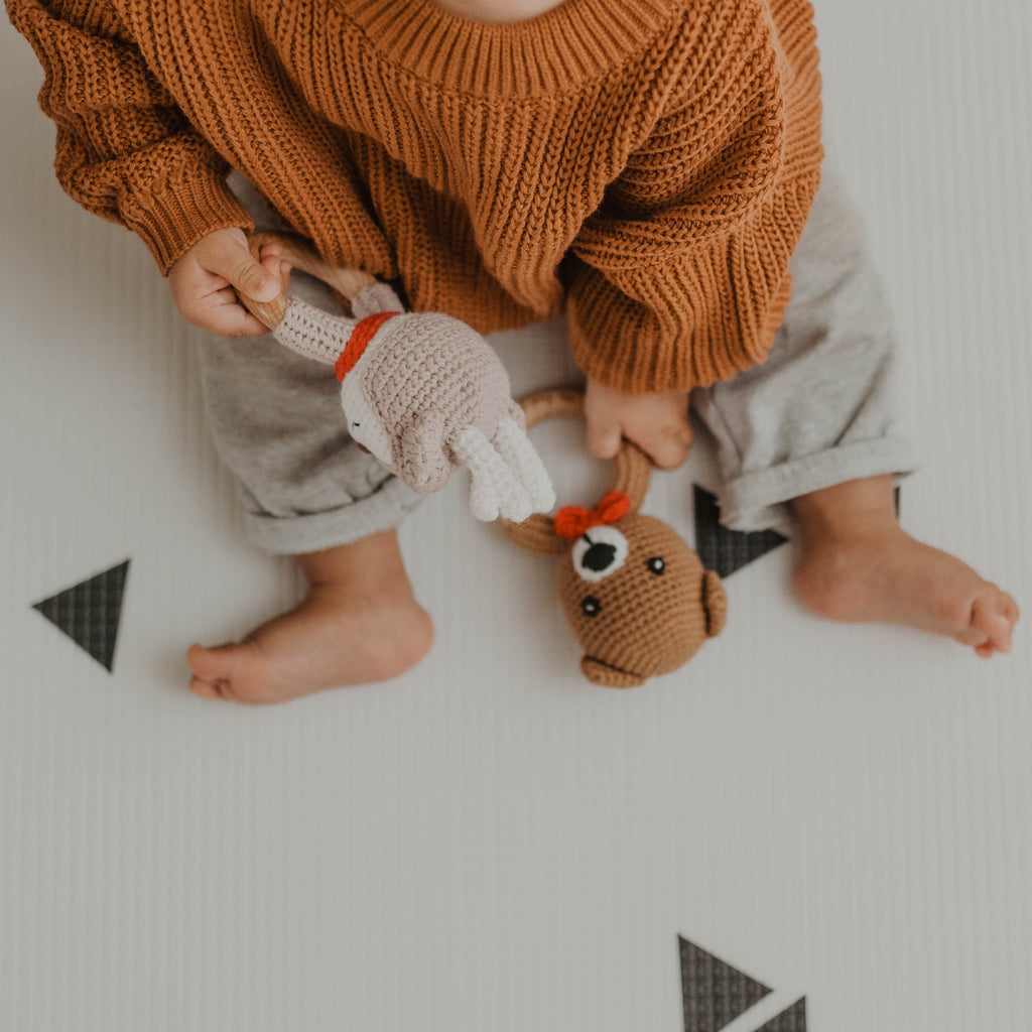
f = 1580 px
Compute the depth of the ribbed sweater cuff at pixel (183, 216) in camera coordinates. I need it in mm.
about 694 millimetres
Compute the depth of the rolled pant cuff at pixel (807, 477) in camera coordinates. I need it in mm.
about 793 millimetres
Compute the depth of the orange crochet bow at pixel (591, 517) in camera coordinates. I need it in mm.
about 819 millimetres
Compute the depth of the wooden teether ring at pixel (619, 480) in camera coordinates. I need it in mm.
about 828 millimetres
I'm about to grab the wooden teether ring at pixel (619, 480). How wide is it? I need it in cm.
about 8.7 centimetres
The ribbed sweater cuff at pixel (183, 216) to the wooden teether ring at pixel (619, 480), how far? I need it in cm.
about 26.7 centimetres
